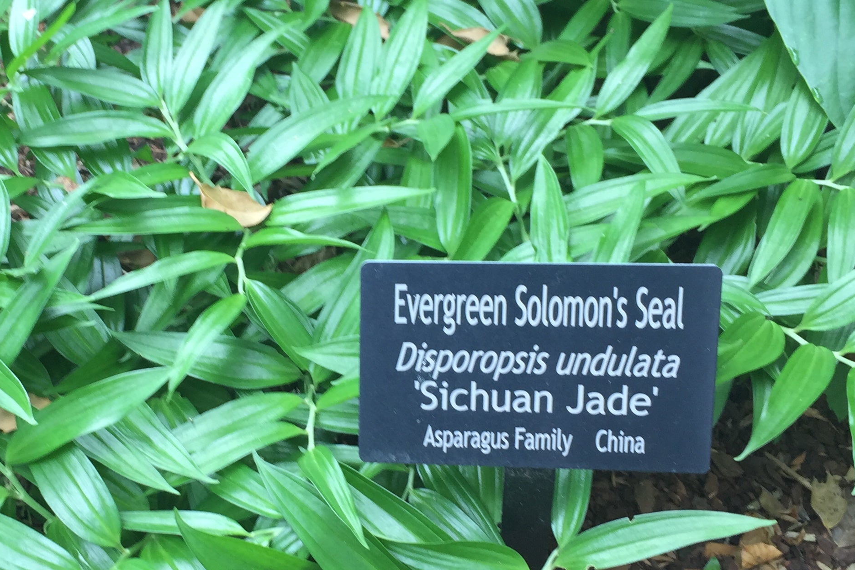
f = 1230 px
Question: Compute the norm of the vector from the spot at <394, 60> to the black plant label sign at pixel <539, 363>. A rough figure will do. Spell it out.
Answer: eight inches

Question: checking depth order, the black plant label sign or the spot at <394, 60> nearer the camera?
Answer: the black plant label sign

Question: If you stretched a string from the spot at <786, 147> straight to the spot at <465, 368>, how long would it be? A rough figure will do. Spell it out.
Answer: eight inches

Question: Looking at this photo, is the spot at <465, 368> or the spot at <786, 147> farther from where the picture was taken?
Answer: the spot at <786, 147>

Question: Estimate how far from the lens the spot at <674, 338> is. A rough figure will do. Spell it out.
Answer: sixteen inches

